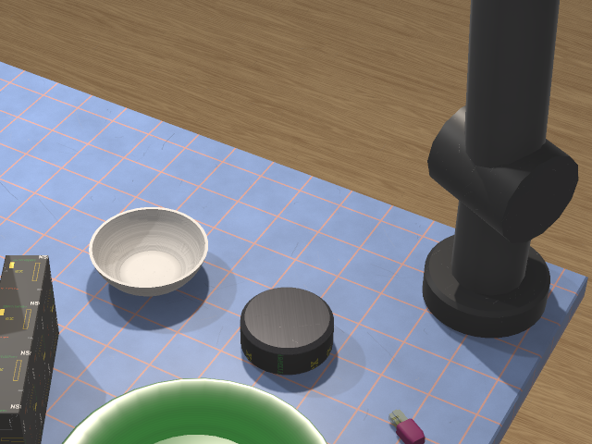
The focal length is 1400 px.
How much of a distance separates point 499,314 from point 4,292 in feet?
1.448

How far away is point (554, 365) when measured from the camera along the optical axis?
2.490 meters

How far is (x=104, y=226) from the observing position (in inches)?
53.19

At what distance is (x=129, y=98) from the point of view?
3.059 metres

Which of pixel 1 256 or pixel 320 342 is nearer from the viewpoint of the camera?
pixel 320 342

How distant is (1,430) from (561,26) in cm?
243.7

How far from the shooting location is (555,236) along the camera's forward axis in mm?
2747

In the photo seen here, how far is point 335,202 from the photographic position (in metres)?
1.439

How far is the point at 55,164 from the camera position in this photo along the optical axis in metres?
1.477

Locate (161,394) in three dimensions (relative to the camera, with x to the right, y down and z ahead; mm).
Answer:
(-117, 150, 1219)

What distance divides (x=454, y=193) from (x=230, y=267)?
24.9 cm

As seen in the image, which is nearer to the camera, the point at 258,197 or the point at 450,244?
the point at 450,244

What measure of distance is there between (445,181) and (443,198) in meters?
1.597

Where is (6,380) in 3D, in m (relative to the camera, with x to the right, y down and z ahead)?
(-0.231, 0.126, 1.118)

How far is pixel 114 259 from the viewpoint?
1355mm

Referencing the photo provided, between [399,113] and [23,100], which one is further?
[399,113]

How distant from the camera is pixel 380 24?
10.800 ft

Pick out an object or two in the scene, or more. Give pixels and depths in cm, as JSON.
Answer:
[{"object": "bowl", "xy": [148, 250], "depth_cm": 137.3}]
